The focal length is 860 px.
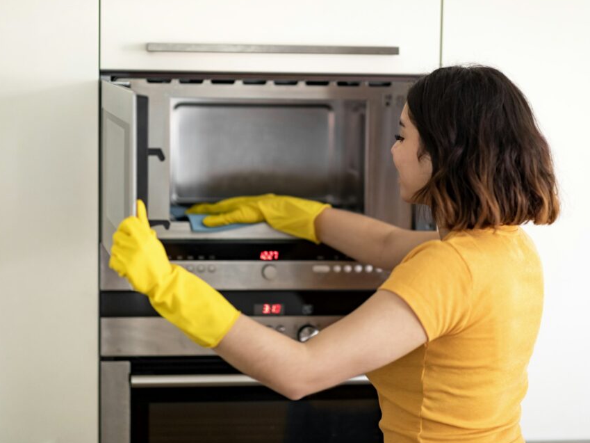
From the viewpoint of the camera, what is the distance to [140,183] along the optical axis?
1222 millimetres

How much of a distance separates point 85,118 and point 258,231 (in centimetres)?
36

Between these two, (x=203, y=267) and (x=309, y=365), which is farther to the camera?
(x=203, y=267)

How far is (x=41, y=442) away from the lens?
152cm

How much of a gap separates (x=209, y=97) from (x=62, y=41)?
26 centimetres

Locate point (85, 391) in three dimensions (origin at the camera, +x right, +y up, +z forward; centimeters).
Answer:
(-37, -30, 152)

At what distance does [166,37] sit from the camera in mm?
1482

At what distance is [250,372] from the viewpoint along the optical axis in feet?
3.48

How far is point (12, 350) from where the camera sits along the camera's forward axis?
1.51 metres

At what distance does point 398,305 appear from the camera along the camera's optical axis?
1.04 metres

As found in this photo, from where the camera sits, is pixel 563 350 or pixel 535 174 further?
pixel 563 350

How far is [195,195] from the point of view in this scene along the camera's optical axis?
1630 mm

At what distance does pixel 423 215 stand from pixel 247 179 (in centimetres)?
34

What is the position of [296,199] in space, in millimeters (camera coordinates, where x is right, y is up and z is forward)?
(3, 39, 1550)

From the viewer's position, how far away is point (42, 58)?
1464mm

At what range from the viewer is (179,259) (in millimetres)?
1534

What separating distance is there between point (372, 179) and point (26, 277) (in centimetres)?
64

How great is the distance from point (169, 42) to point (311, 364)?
702 mm

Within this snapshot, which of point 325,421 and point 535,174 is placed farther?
point 325,421

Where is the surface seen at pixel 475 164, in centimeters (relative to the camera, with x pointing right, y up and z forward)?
(23, 7, 111)

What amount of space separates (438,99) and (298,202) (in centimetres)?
46
